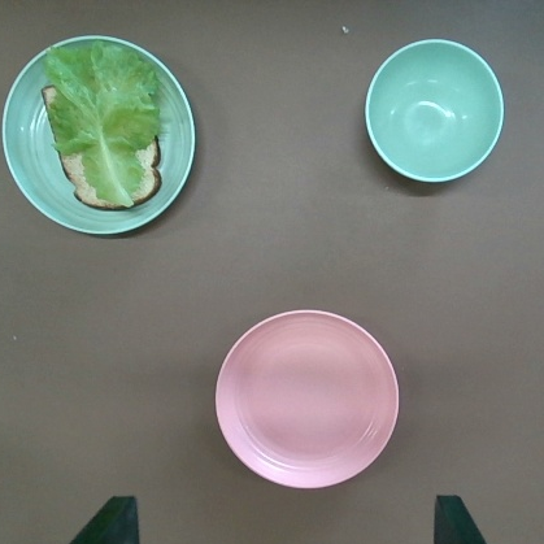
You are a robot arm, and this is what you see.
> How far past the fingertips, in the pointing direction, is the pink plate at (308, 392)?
0.396 m.
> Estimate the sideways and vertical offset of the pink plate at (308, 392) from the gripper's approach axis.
Left: 0.003 m, down: 0.057 m.
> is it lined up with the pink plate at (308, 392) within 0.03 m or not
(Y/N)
N.
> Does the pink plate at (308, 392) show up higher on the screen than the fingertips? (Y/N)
Y.
